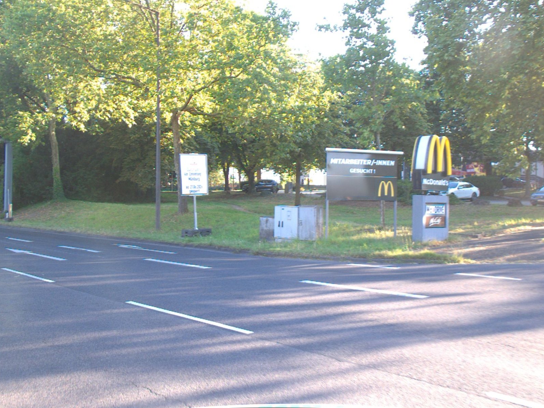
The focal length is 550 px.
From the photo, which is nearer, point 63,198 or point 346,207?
point 346,207

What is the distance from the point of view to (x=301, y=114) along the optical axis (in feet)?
92.6

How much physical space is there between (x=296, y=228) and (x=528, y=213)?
15.6 metres

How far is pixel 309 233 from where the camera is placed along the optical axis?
60.1ft

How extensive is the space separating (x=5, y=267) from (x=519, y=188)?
5902 cm

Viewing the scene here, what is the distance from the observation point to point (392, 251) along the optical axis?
15.5 meters

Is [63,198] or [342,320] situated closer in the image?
[342,320]

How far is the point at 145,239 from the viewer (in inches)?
889

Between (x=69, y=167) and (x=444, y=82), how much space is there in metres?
31.4

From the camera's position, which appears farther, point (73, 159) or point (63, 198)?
point (73, 159)

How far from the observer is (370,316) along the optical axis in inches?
297

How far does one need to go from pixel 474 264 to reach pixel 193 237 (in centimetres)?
1066

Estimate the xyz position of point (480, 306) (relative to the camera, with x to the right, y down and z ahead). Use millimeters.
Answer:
(3118, 1460, 8210)

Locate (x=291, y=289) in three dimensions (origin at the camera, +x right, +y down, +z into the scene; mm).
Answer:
(365, 1490, 10026)

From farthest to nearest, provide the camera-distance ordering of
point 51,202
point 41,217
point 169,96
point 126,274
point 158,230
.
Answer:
1. point 51,202
2. point 41,217
3. point 169,96
4. point 158,230
5. point 126,274

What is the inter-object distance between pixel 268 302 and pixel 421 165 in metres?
10.9

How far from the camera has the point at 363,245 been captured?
16706 mm

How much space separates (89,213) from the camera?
116 ft

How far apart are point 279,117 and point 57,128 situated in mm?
22355

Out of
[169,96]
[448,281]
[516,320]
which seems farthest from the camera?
[169,96]

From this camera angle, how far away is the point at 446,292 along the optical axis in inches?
372

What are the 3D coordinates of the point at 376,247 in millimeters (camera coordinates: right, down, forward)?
(3065, 1211, 16038)

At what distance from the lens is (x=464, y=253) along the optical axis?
1569cm
